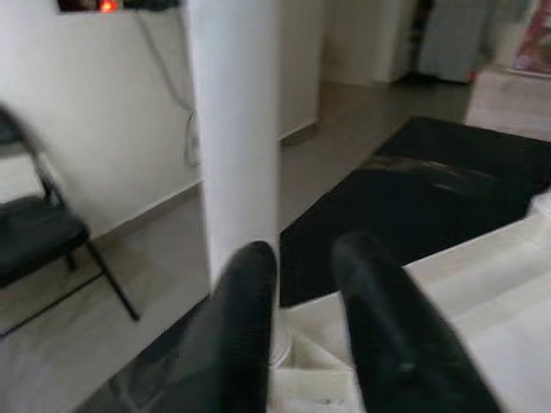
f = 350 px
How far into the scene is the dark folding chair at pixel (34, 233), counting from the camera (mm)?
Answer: 933
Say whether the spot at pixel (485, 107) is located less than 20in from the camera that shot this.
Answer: no
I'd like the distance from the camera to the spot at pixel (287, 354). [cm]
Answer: 23.0
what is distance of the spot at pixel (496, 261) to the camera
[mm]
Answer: 323
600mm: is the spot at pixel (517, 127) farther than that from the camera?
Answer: yes
